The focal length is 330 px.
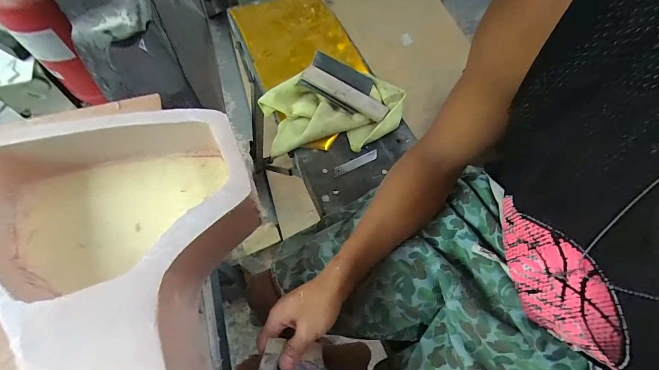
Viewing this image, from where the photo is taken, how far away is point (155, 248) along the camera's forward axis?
38.6 centimetres

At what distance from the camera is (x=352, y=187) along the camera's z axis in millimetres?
649

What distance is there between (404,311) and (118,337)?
0.351 m

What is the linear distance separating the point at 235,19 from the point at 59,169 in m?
0.570

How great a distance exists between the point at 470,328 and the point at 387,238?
0.512ft

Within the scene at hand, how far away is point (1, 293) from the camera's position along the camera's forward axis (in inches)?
14.15

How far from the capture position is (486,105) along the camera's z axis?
13.15 inches

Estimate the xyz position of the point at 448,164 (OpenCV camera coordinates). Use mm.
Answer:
(162, -28, 448)

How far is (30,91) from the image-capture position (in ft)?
4.672

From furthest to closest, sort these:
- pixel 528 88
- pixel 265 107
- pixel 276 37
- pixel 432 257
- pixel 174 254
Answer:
pixel 276 37
pixel 265 107
pixel 432 257
pixel 174 254
pixel 528 88

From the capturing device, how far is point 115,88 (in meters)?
0.778

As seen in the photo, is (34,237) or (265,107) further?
(265,107)

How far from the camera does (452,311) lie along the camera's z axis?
431mm

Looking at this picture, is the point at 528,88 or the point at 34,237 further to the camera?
the point at 34,237

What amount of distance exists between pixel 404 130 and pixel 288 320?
0.455m

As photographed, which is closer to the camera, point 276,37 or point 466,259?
point 466,259

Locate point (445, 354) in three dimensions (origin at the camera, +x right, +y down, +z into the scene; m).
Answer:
(0.157, 0.231, 0.445)

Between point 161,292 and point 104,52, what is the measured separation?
2.143 feet

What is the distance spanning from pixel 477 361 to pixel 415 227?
186mm

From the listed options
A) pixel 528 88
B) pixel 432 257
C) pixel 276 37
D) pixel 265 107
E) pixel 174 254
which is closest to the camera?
pixel 528 88

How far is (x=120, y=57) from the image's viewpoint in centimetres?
77.1

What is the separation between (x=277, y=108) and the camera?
0.700m

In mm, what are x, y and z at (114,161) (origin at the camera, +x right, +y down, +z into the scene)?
(-350, -38, 534)
